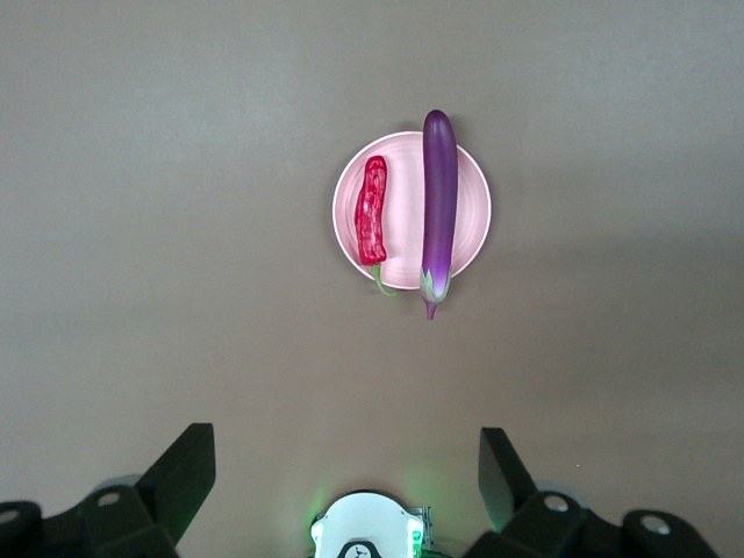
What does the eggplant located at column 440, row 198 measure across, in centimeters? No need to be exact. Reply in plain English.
Side to side, the width of the eggplant located at column 440, row 198 is about 4 cm.
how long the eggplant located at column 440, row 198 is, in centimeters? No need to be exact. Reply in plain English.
The overall length of the eggplant located at column 440, row 198 works out to 23 cm.
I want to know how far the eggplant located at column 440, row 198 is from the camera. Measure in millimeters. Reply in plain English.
The distance from the camera to the eggplant located at column 440, row 198 is 524 mm.
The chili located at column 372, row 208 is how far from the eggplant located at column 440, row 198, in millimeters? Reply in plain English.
As the crow flies, the eggplant located at column 440, row 198 to the chili located at column 372, row 208 is 84 mm.
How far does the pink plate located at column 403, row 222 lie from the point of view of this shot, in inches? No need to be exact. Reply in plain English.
The pink plate located at column 403, row 222 appears at a camera distance of 23 in.
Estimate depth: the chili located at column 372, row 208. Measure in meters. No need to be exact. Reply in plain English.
The distance from the camera to the chili located at column 372, row 208 is 0.55 m.
